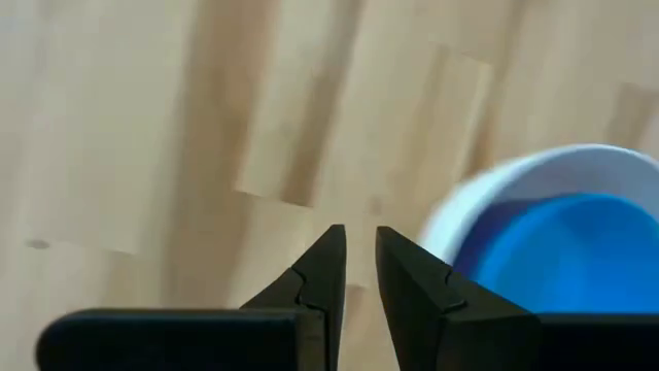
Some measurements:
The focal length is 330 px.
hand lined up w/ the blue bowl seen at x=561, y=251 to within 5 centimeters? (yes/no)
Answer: no
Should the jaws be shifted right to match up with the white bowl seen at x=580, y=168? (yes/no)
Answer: yes
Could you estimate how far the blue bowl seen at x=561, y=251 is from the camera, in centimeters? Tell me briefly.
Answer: Approximately 19.1 centimeters.
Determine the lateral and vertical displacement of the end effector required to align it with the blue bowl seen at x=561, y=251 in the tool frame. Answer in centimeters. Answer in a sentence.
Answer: You'd move 12.2 centimeters to the right and 4.3 centimeters down.
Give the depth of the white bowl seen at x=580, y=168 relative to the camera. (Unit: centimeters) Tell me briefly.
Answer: About 16.4 centimeters.
